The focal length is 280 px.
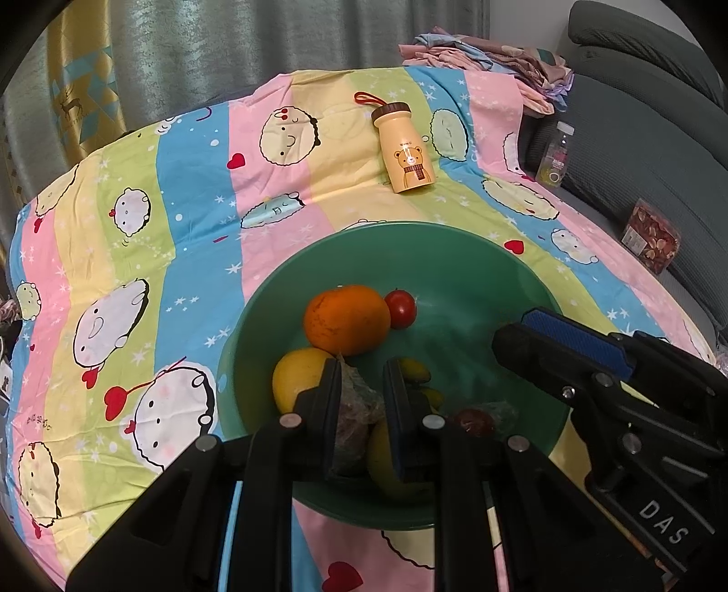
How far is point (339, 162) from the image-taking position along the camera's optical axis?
403 millimetres

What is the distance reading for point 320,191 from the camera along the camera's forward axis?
1.383 ft

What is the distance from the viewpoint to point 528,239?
330 millimetres

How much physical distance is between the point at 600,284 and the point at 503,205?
20.3 cm

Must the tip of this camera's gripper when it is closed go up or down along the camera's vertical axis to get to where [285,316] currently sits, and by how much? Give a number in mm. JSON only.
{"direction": "up", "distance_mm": 21}

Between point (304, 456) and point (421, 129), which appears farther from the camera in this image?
point (421, 129)

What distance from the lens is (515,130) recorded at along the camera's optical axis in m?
0.468

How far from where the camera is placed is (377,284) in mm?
238

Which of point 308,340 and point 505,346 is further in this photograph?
point 308,340

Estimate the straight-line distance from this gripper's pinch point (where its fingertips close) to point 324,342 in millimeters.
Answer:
66

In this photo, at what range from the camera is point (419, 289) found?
24.4 cm

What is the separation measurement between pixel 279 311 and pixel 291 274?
0.092 ft

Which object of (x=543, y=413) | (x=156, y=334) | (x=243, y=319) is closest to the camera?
(x=543, y=413)

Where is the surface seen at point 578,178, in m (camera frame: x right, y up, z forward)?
(0.485, 0.270, 0.453)

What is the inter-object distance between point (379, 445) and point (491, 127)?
0.603 metres

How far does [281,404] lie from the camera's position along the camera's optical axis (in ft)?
0.538

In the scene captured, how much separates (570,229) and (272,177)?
489 millimetres

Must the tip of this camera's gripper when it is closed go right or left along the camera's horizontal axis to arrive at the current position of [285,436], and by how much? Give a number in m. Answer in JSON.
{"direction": "left", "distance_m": 0.022}

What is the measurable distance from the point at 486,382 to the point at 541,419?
74mm

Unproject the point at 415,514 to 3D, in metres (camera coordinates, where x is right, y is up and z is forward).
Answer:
(0.022, -0.096, 0.095)

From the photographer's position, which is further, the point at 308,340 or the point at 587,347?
the point at 308,340

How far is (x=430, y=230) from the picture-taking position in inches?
8.45

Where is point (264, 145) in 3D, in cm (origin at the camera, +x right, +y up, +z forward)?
(-14.8, 22.2, 34.6)

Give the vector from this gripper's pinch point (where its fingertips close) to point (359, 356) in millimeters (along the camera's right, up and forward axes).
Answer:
(-5, -13, 93)

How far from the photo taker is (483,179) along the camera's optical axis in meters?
0.466

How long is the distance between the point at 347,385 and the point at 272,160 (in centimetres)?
34.6

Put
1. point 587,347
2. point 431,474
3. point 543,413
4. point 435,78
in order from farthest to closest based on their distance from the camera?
point 435,78, point 543,413, point 587,347, point 431,474
